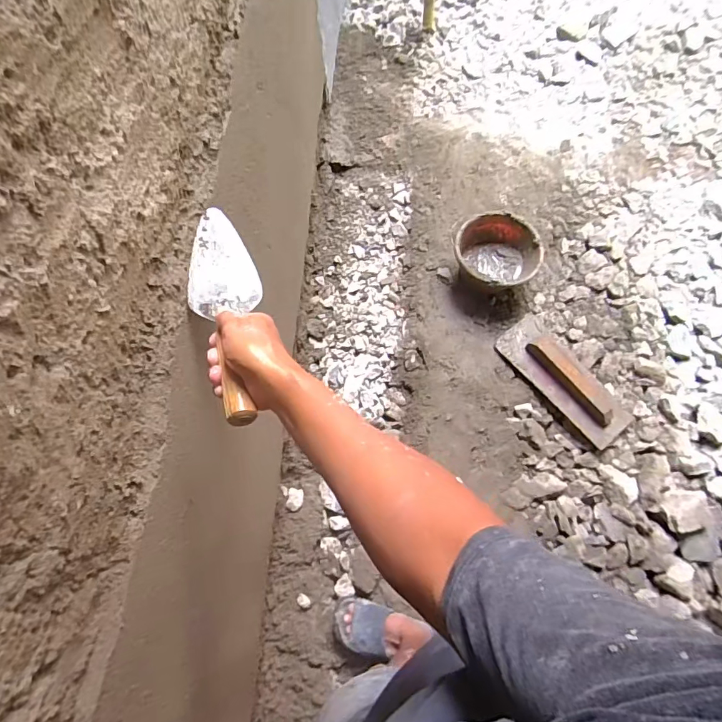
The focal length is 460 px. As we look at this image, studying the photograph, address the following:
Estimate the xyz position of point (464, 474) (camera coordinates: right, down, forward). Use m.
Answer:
(0.300, 0.329, 1.321)

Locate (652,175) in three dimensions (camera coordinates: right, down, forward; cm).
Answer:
(105.1, -66.7, 163.8)

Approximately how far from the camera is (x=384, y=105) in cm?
171.3

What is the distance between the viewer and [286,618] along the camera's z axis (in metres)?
1.26

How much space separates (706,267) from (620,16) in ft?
3.92

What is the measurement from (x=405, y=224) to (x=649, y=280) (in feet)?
2.69

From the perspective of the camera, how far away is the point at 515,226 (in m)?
1.35

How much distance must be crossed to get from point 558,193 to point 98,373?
1603 millimetres

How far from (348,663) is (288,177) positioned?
4.338ft

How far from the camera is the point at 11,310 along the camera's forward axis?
13.25 inches

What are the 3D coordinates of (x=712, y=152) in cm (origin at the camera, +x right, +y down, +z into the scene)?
(125.9, -74.5, 162.8)

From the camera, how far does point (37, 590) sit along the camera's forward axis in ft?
1.25

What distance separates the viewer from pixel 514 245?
4.594 ft

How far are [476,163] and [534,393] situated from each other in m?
0.86

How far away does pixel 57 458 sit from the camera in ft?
1.27

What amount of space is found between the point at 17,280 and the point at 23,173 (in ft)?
0.26

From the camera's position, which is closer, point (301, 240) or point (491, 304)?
point (301, 240)

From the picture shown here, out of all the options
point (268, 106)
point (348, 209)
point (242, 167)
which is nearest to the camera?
point (242, 167)

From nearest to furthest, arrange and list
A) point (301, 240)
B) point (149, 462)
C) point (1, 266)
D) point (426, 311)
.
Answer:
1. point (1, 266)
2. point (149, 462)
3. point (301, 240)
4. point (426, 311)

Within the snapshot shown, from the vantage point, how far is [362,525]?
0.38 m

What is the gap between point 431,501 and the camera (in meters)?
0.36

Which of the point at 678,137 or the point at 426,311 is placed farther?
the point at 678,137

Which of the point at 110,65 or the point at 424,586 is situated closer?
the point at 424,586
